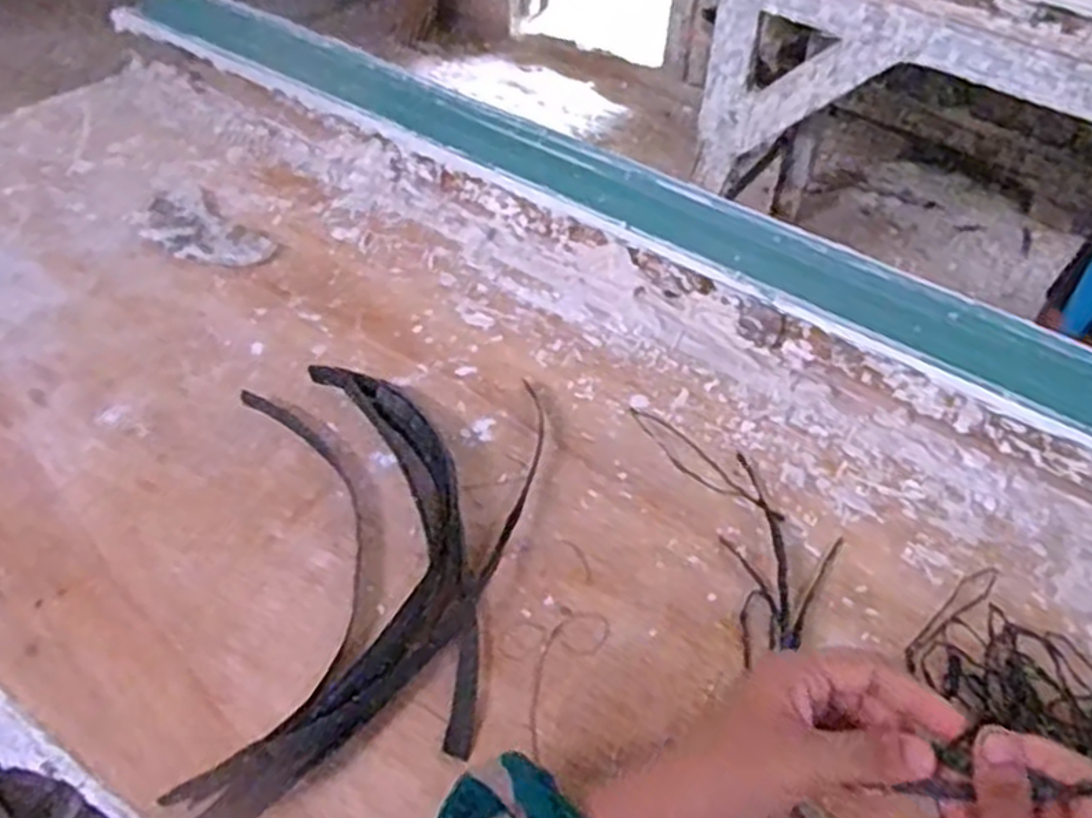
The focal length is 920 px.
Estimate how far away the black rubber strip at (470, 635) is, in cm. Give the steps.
Opposite edges: (537, 388), (451, 757)
Physical size ≈ 22.4 cm
Size in the image = √((537 - 451)² + (757 - 388)²) = 379 px
Distance from the camera = focal length × physical size / size in the image = 920 × 22.4 / 379 = 54.4 cm
